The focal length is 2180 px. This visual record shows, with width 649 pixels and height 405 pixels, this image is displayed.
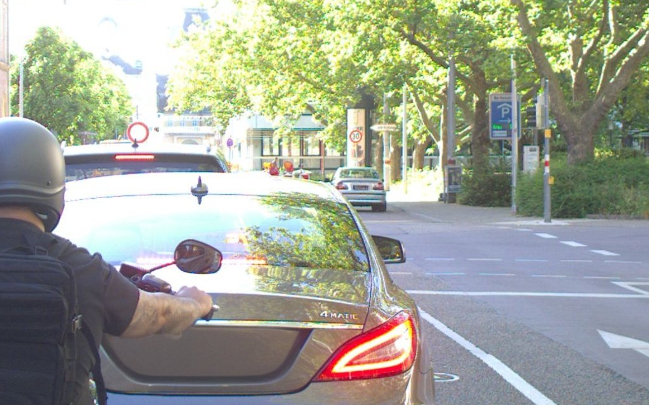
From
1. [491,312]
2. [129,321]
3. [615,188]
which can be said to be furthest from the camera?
[615,188]

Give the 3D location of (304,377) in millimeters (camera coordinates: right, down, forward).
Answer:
(-74, 634, 7964)

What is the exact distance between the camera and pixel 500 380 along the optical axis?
1510 centimetres

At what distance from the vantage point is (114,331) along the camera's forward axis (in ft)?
16.7

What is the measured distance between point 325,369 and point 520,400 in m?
6.09

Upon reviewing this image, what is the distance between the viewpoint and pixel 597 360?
54.8 feet

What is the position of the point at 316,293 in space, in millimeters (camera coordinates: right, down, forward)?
(-29, 336, 8142)

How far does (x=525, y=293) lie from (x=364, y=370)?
56.5 feet

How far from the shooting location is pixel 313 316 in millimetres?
8042

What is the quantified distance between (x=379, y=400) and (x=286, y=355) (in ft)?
1.24

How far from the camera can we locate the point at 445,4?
2757 inches

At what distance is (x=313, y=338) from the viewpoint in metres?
8.06

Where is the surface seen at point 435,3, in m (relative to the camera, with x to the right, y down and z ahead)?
(3.55, -6.34, 70.19)

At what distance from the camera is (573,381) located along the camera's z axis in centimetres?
1512

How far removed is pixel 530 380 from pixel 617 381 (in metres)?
0.62

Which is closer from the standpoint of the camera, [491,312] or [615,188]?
[491,312]

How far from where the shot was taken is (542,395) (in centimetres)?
1418

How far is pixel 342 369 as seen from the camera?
7966 millimetres

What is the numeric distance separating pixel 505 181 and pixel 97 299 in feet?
220

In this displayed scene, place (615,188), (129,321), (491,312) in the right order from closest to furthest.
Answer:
(129,321) < (491,312) < (615,188)

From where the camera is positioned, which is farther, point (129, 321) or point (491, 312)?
point (491, 312)

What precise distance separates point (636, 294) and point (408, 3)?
1806 inches
